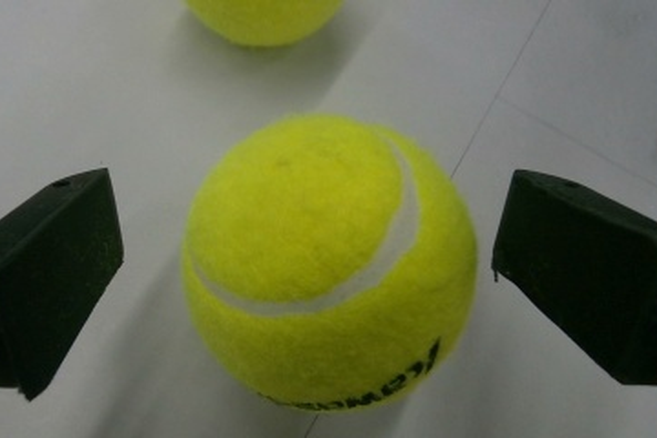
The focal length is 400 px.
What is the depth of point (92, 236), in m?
0.08
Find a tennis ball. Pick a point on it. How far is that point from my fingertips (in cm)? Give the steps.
Where the fingertips would meet: at (300, 202), depth ≈ 10.8 cm
Tennis ball: at (329, 250), depth ≈ 6.4 cm
Forward = object depth - fingertip depth = 6.4 - 10.8 = -4.4 cm
Right of the fingertips ≈ 0.3 cm
Down from the fingertips ≈ 1.0 cm
Total distance = √(forward² + right² + down²) = √((-4.4)² + 0.3² + 1.0²) = 4.5 cm
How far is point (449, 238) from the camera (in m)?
0.07
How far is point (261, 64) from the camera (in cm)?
15.6
